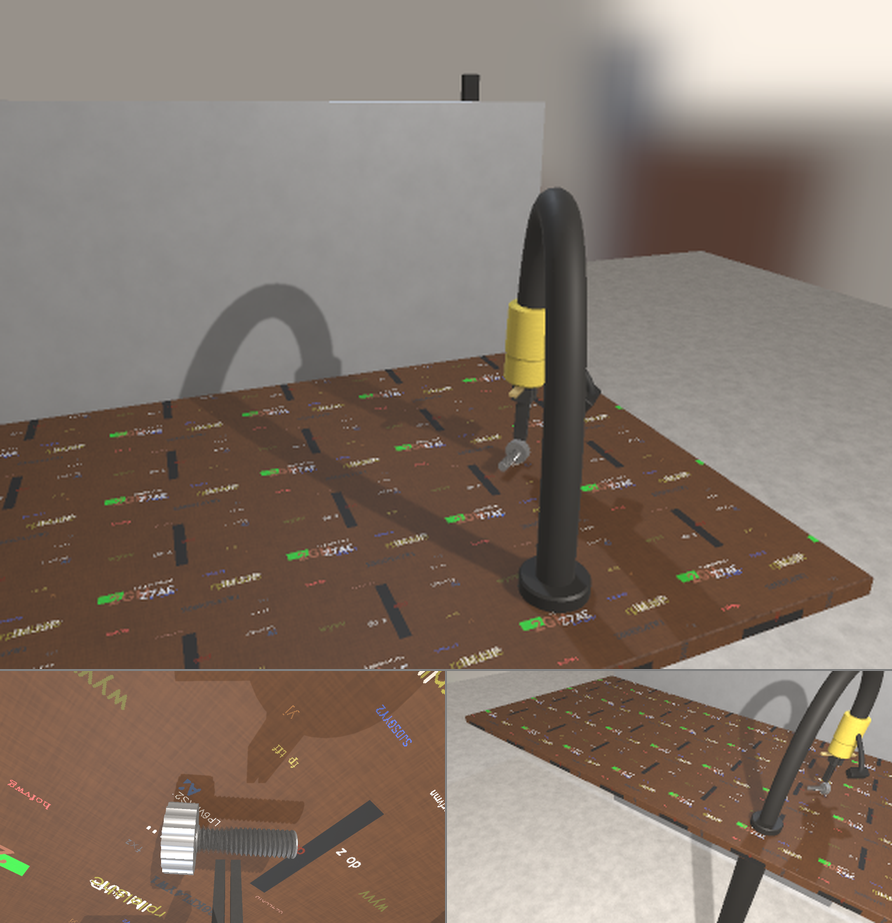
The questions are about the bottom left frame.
1. How far ahead of your fingertips is the bolt @ (x=231, y=840), counting only the way the gripper faces, in inches? Leave out the unit.
1.3
